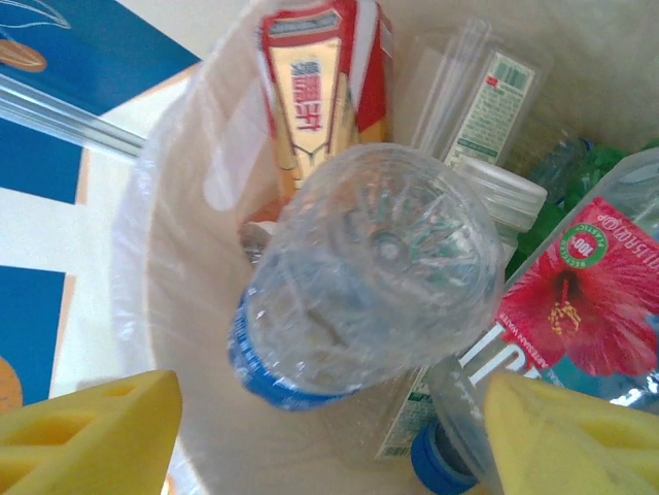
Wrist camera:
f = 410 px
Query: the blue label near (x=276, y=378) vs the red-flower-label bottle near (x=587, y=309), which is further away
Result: It would be the blue label.
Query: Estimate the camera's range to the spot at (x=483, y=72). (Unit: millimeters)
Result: Looks like 184 mm.
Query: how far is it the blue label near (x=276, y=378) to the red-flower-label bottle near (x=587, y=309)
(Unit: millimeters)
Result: That's roughly 99 mm.
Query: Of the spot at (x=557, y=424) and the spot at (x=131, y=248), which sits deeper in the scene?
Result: The spot at (x=131, y=248) is further away.
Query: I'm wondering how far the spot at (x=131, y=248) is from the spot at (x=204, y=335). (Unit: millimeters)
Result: Estimated: 57 mm.
